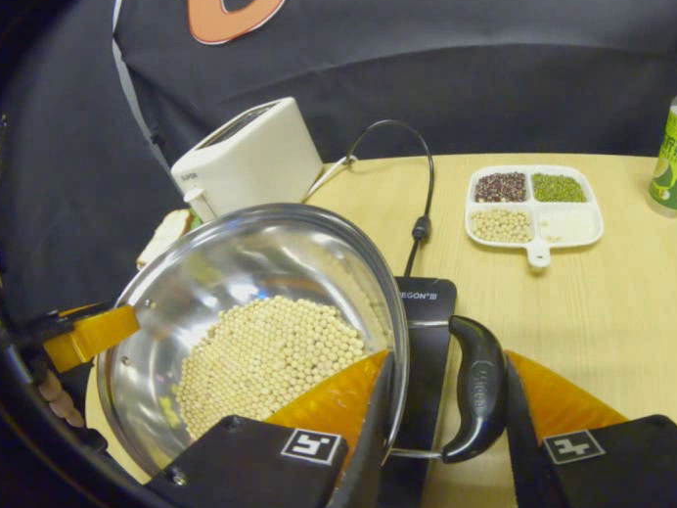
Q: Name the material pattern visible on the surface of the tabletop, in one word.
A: Woodgrain
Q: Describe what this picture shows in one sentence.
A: A gripper with orange fingers is at the handle of a tilted metal pot of pale round beans, on a wooden table with a white toaster, a divided dish of beans and a green bottle.
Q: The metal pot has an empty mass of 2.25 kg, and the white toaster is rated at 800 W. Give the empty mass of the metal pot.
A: 2.25 kg
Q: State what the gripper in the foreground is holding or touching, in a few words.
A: The pot's black handle
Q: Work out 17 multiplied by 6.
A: 102
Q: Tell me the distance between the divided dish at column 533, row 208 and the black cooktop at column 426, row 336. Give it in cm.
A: 22.7 cm
